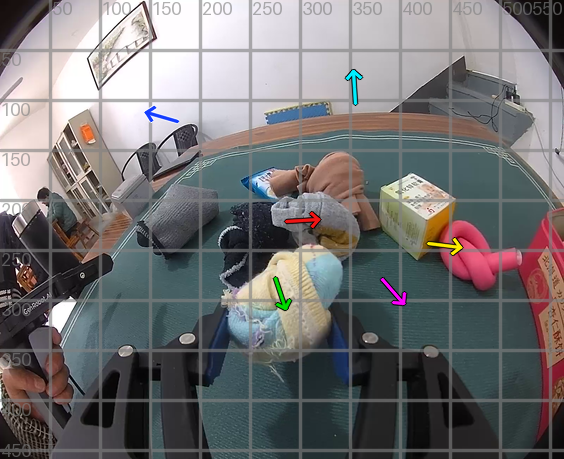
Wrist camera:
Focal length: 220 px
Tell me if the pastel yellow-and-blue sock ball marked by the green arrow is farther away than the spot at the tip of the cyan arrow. No
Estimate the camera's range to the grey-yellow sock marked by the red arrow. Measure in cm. Along the camera's viewing axis, the grey-yellow sock marked by the red arrow is 14.8 centimeters out.
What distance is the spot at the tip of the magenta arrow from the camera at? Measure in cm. The spot at the tip of the magenta arrow appears at a camera distance of 13.0 centimeters.
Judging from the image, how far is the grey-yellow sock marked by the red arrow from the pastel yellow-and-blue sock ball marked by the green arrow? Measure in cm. Measured point to point, the grey-yellow sock marked by the red arrow and the pastel yellow-and-blue sock ball marked by the green arrow are 7.9 centimeters apart.
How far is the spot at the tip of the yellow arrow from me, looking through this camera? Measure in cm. From where the picture was taken, the spot at the tip of the yellow arrow is about 11.8 centimeters away.
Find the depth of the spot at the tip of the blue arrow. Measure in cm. Relative to the camera, the spot at the tip of the blue arrow sits at a depth of 179.8 centimeters.
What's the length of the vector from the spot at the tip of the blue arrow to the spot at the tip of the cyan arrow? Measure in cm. The actual distance between the spot at the tip of the blue arrow and the spot at the tip of the cyan arrow is close to 217.3 centimeters.
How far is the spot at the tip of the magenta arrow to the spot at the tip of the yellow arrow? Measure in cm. The spot at the tip of the magenta arrow and the spot at the tip of the yellow arrow are 6.3 centimeters apart.
